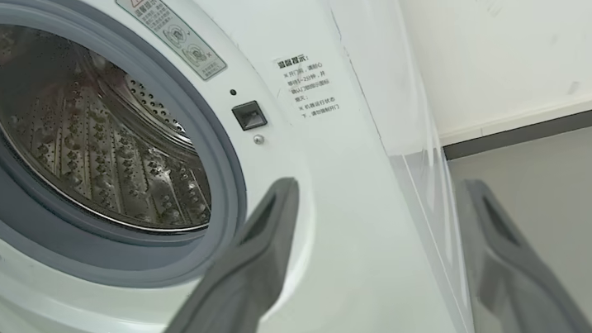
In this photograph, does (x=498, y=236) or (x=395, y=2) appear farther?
(x=395, y=2)

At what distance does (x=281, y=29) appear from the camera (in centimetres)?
28.0

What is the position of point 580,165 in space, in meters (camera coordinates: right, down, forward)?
(0.586, -0.003, 0.761)

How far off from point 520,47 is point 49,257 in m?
0.866

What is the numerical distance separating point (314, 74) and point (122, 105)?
0.619 metres

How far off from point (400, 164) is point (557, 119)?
0.707m

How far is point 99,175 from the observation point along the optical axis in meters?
0.687

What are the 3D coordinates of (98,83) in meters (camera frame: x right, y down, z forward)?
(-0.342, -0.146, 0.786)

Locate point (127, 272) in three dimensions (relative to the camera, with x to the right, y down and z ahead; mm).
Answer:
(-196, 124, 523)

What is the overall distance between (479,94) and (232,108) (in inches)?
27.44

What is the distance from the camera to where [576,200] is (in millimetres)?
699

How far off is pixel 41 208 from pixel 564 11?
92.0 centimetres

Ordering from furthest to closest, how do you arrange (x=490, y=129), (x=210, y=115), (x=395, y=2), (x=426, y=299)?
(x=490, y=129) → (x=395, y=2) → (x=426, y=299) → (x=210, y=115)

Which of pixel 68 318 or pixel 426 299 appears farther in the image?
pixel 68 318

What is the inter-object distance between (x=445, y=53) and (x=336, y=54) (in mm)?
646

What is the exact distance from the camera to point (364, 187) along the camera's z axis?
1.117ft

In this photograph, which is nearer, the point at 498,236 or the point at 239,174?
the point at 498,236

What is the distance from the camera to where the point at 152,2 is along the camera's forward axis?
0.313m

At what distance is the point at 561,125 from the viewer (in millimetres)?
848

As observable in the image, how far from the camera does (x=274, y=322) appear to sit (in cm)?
48.1

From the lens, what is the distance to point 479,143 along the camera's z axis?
36.73 inches

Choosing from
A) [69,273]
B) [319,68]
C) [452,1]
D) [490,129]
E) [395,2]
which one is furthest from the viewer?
[490,129]

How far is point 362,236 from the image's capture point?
37.5 cm
